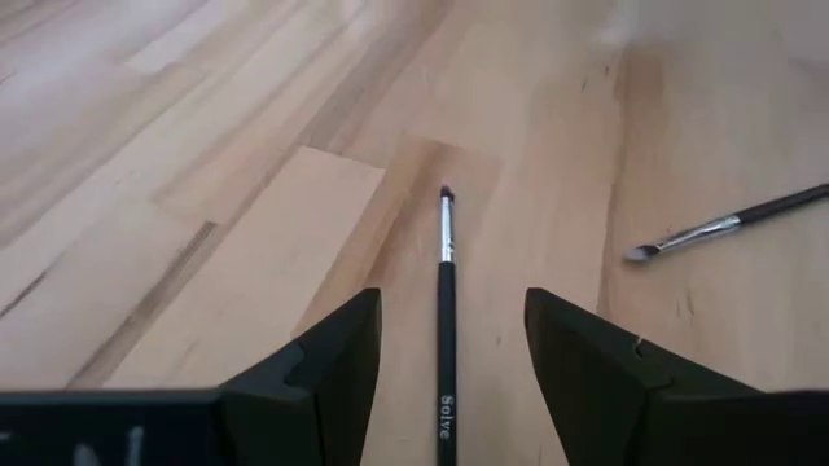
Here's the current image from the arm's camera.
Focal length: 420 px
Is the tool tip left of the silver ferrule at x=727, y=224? yes
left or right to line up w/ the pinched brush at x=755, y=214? Right, judging by the image.
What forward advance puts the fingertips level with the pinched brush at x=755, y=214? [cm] Approx. 7.0 centimeters.
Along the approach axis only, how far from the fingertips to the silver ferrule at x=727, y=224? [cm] 6.6 centimeters more.
